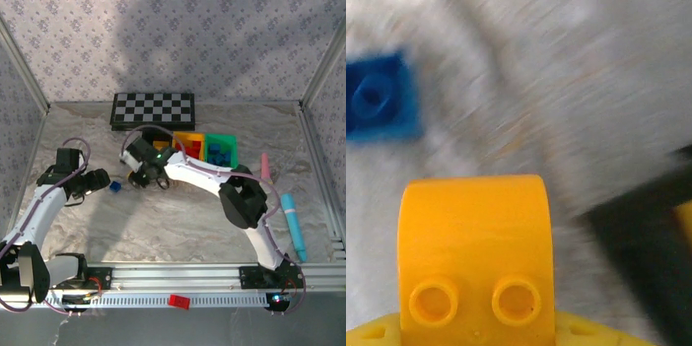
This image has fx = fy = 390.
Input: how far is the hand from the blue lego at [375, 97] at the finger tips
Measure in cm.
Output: approximately 9.9 cm
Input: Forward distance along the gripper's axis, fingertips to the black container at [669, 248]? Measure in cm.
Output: approximately 2.8 cm
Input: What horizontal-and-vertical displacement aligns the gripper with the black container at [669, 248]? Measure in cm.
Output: 5.9 cm right / 0.6 cm up
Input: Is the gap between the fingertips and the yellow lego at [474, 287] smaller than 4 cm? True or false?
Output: true
